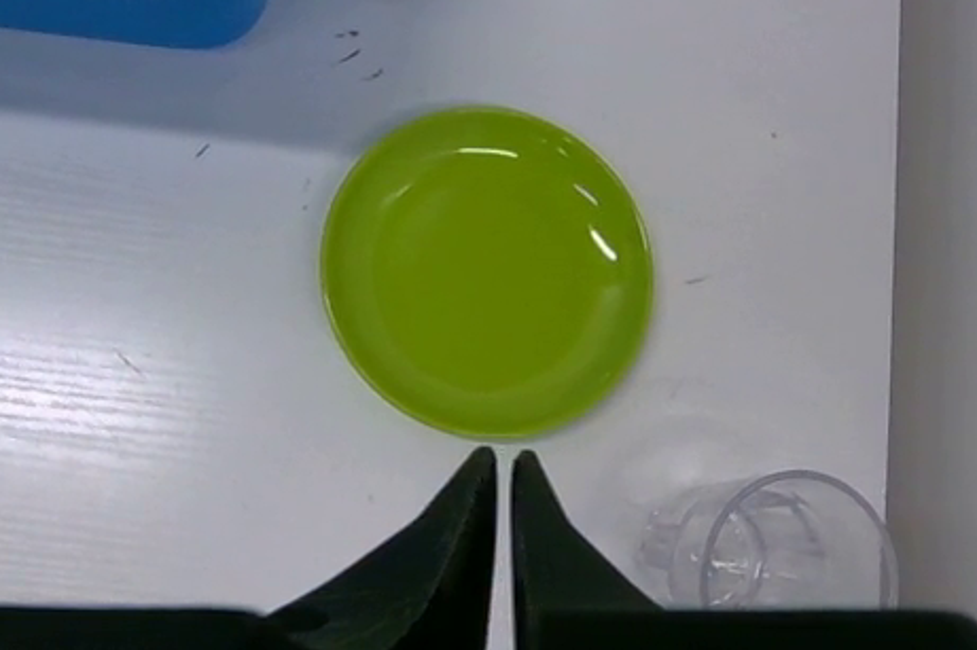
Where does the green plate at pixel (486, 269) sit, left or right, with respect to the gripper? Left.
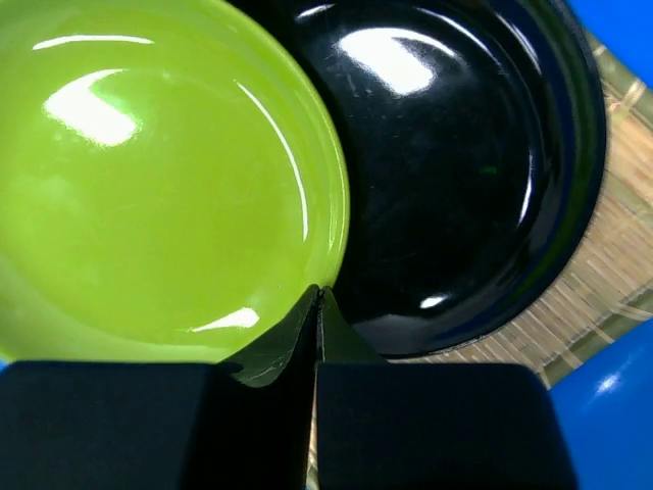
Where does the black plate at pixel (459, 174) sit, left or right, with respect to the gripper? Right.
